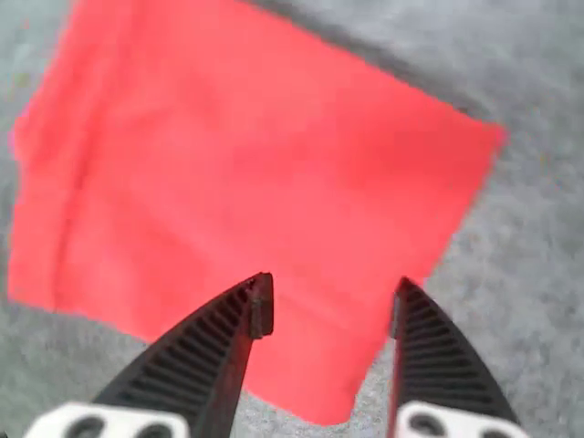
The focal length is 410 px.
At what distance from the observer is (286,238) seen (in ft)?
0.64

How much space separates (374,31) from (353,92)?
2.4 cm

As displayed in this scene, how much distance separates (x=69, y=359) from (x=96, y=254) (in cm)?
6.9

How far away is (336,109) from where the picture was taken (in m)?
0.17

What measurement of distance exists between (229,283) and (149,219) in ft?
0.16

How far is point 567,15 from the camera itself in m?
0.16

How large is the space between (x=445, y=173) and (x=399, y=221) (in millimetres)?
29

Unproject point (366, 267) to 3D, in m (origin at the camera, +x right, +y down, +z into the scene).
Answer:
(0.031, 0.023, 0.196)

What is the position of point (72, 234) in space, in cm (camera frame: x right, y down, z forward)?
(-10.7, 0.7, 19.4)

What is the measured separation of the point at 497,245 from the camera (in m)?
0.19

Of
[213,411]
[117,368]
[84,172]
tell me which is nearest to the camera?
[213,411]

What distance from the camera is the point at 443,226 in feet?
0.60

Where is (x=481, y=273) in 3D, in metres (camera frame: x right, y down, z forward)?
(0.087, 0.026, 0.199)

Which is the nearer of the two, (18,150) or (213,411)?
(213,411)

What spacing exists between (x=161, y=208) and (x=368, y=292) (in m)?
0.11

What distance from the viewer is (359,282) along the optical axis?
7.82 inches

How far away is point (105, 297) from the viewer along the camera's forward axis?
0.21 m

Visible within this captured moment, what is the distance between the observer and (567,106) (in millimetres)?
171

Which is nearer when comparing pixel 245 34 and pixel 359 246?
pixel 245 34

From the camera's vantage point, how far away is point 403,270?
0.19 m

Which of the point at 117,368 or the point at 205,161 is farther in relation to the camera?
the point at 117,368

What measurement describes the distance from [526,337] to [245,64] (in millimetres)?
191

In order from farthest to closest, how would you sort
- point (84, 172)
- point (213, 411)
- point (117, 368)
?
point (117, 368)
point (84, 172)
point (213, 411)
